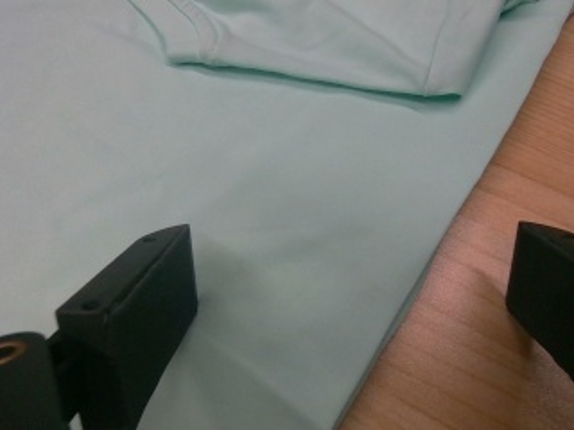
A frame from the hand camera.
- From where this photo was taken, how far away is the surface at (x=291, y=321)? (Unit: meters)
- 0.100 m
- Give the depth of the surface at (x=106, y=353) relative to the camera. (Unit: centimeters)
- 5.9 cm
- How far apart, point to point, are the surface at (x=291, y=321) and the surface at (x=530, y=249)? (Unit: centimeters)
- 5.7 cm
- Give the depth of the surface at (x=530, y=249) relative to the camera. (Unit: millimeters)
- 76 mm
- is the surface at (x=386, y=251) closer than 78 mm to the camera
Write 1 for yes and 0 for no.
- 0
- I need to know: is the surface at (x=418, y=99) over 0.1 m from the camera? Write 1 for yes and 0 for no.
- 1
